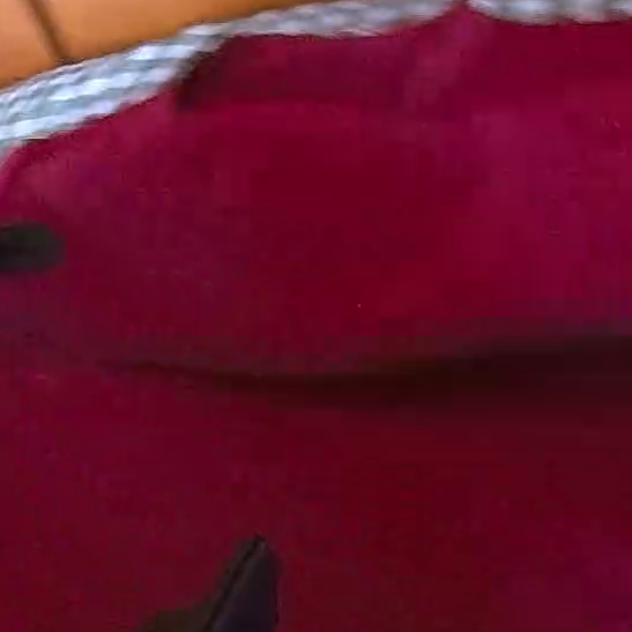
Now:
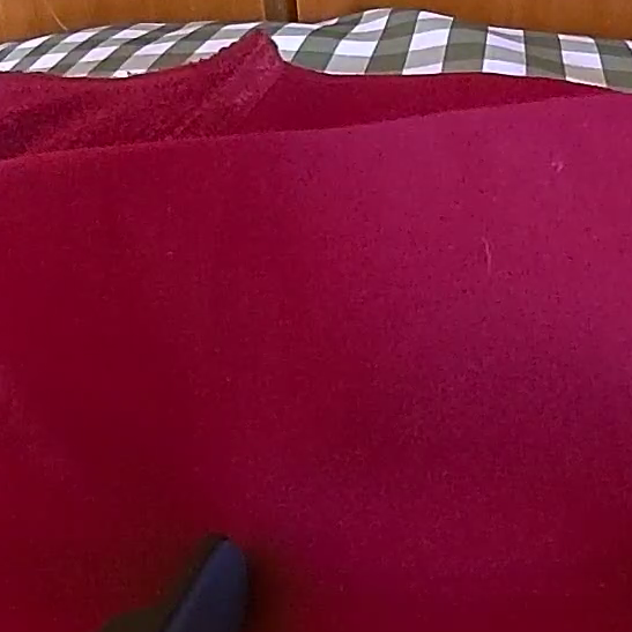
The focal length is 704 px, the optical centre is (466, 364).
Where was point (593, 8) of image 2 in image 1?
out of view
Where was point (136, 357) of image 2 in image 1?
[421, 200]
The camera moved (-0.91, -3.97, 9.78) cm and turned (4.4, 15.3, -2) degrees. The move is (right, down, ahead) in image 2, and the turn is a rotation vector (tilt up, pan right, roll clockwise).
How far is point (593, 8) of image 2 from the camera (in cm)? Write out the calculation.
Match in image 1: out of view, so can't triangulate
Estimated depth ≈ 31.8 cm
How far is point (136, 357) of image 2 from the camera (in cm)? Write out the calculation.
Match in image 1: (421, 200)
Lens distortion: too large to triangulate
Estimated depth ≈ 13.6 cm
